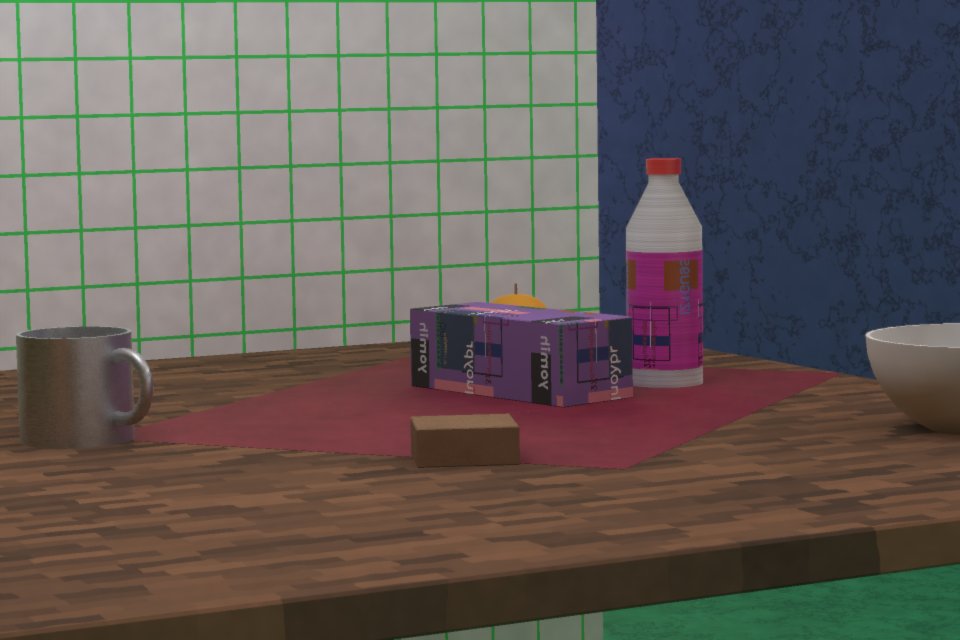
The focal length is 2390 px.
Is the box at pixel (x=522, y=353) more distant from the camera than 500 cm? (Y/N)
N

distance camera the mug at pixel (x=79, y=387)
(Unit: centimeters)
178

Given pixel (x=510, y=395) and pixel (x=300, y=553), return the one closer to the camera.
pixel (x=300, y=553)

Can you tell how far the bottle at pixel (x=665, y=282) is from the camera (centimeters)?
206

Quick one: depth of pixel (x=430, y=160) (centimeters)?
245

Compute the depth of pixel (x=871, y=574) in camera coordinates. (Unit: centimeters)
143

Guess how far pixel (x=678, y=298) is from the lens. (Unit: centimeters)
206

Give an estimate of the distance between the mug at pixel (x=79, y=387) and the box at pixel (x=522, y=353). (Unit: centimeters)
39

